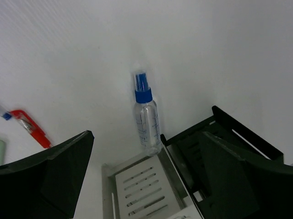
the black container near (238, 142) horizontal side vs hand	right
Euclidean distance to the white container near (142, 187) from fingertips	0.129m
